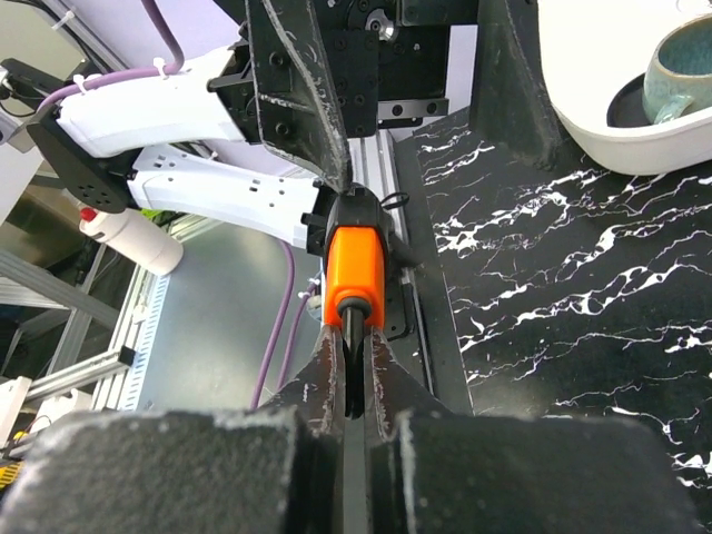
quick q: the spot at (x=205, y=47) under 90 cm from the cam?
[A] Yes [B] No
A
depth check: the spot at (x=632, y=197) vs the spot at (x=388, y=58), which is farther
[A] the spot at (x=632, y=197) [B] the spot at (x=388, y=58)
A
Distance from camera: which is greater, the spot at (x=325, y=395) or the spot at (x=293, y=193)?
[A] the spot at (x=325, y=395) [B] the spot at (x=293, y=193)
B
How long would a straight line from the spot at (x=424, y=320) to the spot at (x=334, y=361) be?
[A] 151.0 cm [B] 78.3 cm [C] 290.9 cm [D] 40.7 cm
D
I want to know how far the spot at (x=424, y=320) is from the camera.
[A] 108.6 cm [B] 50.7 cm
B
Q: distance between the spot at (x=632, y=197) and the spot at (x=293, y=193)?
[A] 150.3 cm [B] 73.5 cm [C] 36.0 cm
C
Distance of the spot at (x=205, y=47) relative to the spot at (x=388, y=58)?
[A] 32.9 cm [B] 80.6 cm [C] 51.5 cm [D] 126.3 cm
C
